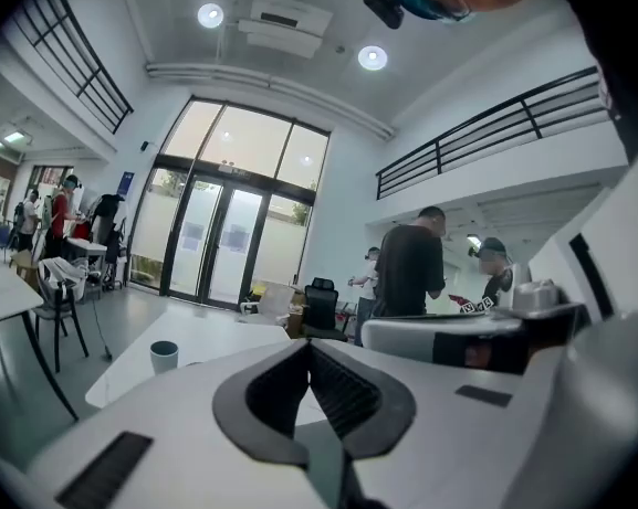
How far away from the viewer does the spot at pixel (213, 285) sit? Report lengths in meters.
~2.846 meters.
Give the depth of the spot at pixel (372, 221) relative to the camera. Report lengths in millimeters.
~3523 millimeters.
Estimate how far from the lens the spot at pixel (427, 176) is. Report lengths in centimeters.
~254.0 centimeters.
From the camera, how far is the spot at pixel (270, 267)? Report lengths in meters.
~3.233 meters.
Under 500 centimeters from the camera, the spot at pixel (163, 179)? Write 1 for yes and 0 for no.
1
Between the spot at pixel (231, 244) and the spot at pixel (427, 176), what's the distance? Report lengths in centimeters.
~382.3 centimeters.
